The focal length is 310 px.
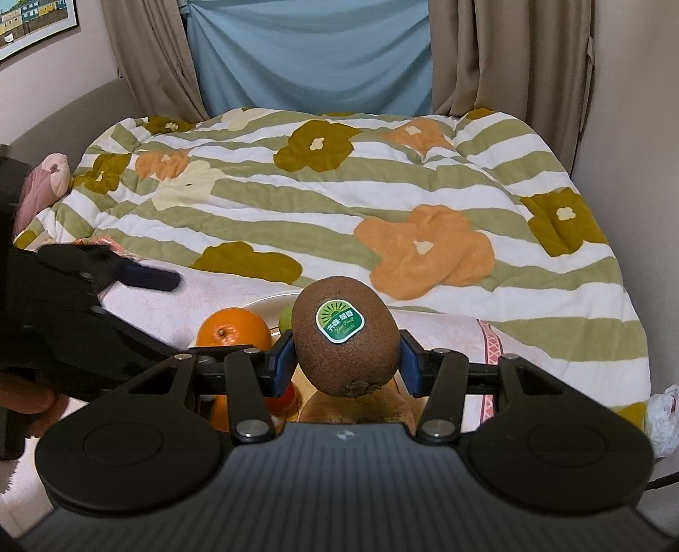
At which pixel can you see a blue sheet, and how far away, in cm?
(305,56), 119.5 cm

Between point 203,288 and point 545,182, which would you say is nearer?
point 203,288

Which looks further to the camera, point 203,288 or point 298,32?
point 298,32

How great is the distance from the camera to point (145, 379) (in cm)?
6.9

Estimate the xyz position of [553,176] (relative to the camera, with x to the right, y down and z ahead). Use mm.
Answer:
(567, -231, 701)

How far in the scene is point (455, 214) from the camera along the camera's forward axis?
2.123 ft

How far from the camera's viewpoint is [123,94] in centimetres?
117.8

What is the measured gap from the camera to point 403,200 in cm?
69.5

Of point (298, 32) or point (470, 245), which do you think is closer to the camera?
point (470, 245)

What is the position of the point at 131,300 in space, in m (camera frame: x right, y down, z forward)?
(-0.264, 0.049, 0.328)

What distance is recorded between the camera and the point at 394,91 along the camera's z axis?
1237mm

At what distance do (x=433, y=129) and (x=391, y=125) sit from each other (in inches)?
5.91

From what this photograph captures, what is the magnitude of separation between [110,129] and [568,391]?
1.59 metres

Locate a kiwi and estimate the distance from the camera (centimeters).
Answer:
(346,335), 11.8 centimeters

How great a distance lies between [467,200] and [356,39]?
0.94 metres

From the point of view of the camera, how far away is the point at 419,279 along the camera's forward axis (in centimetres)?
55.6

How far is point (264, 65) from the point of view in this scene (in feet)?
4.10

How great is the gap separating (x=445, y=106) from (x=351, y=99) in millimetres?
451

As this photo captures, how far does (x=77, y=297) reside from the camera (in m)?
0.12
